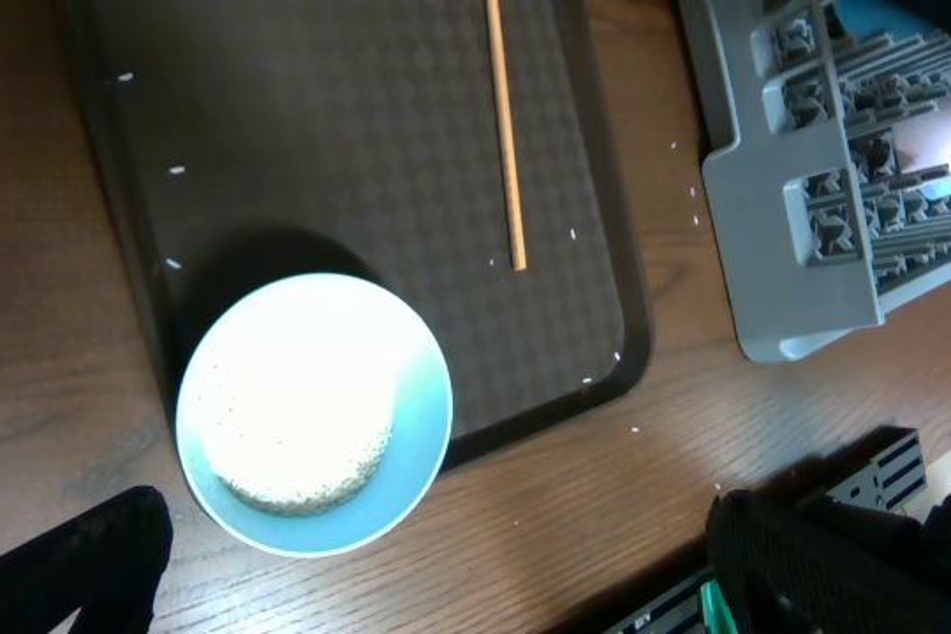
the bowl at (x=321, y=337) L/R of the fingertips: Left
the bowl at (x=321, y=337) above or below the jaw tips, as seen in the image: Above
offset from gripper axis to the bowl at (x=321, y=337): 2 inches to the left, 2 inches down
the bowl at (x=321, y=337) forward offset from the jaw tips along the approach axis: 7 inches
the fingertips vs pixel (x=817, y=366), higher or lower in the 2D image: Lower
